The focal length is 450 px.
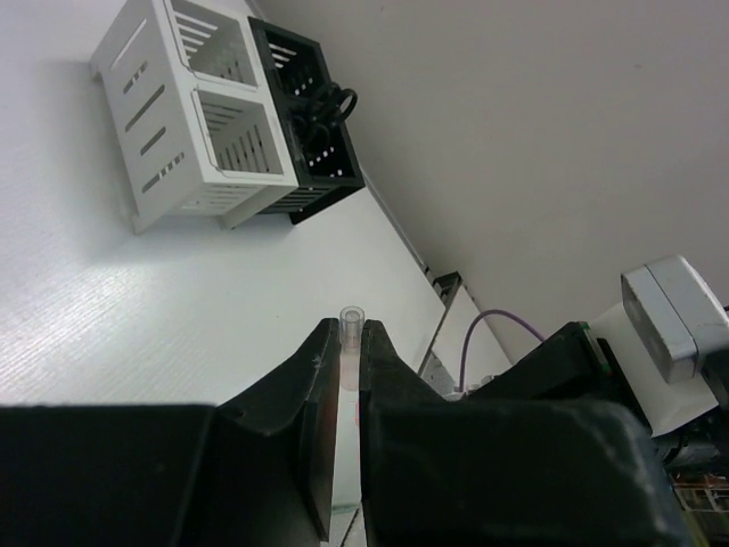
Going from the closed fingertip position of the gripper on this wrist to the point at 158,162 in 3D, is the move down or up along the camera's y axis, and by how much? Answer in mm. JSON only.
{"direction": "up", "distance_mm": 119}

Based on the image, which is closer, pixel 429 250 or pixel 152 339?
pixel 152 339

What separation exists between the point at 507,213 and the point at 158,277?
1.855 feet

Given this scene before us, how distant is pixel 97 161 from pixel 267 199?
0.162 metres

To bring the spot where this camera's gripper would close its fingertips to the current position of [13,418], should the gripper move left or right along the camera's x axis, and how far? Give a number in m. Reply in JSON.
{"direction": "left", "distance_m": 0.021}

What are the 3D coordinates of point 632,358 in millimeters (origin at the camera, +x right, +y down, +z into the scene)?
(123, 37, 205)

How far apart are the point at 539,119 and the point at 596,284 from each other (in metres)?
0.309

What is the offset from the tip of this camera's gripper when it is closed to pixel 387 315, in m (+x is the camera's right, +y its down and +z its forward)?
(0.037, 0.039, 0.547)

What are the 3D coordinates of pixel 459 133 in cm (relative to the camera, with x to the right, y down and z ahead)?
(14.9, -23.5, 71.8)

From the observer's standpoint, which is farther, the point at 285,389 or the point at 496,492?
the point at 285,389

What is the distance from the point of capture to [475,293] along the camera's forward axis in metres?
0.889

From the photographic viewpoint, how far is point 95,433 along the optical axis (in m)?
0.033

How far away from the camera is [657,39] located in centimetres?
54.9

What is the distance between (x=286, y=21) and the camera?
719 millimetres

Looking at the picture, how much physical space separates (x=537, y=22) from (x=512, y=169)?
209 millimetres

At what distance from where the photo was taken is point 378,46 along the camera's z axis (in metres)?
0.688

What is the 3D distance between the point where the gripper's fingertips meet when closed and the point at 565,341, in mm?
122

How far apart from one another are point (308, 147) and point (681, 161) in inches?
20.37

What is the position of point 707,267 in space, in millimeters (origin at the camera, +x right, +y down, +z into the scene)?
(528, -19, 683)

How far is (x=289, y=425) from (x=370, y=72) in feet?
2.447

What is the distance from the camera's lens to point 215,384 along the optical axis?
1.473 ft

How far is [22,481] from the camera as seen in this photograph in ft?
0.102

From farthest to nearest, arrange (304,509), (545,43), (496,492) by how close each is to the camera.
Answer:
(545,43) → (304,509) → (496,492)

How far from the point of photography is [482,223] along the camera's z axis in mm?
796

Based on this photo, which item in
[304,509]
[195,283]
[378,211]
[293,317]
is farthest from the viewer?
[378,211]

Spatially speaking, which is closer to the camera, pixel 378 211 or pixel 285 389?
pixel 285 389

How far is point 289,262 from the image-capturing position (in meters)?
0.573
